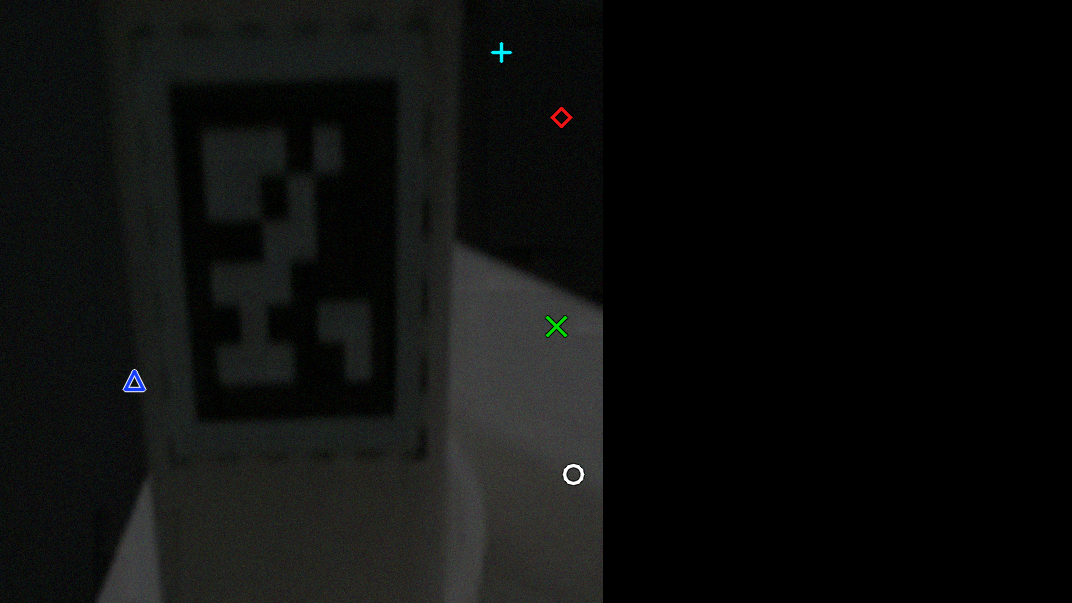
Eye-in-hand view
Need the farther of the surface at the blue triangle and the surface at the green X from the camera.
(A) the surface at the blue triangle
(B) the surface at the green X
A
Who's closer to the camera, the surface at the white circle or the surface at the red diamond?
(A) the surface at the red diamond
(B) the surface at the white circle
B
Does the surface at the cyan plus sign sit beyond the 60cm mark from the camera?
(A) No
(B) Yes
A
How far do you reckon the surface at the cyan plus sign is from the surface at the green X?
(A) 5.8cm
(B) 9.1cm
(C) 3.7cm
B
